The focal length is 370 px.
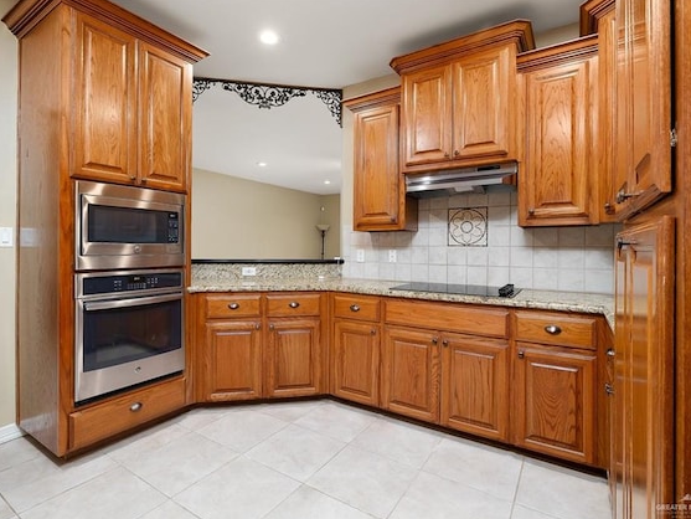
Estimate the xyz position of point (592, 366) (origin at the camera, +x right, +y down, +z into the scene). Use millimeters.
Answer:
(1216, 529, 1890)

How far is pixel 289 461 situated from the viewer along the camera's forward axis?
1.99 m

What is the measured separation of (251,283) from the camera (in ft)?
8.91

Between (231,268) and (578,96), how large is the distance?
103 inches

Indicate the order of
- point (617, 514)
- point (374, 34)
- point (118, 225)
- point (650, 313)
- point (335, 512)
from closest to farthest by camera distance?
1. point (650, 313)
2. point (617, 514)
3. point (335, 512)
4. point (118, 225)
5. point (374, 34)

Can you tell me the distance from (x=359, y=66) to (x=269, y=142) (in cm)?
244

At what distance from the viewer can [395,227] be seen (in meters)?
2.77

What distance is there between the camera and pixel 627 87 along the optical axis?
0.93 metres

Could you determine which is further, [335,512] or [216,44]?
[216,44]

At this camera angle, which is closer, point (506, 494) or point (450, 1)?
point (506, 494)

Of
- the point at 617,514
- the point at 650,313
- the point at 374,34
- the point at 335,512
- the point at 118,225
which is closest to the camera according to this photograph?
the point at 650,313

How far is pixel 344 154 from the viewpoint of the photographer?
11.0 feet

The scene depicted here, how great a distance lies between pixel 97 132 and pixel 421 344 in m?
2.23

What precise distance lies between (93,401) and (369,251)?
2192 millimetres

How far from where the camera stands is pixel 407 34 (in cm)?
258

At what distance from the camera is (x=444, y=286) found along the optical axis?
268cm

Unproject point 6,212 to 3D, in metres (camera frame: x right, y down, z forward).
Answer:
(-1.97, -0.27, 2.08)

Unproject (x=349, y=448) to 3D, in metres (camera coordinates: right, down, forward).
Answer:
(0.02, 1.09, 2.14)

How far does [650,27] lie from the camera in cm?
65

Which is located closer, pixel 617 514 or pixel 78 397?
pixel 617 514

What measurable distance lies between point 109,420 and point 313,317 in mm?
1361

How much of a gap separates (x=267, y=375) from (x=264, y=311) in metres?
0.46

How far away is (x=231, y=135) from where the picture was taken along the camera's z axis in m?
4.83
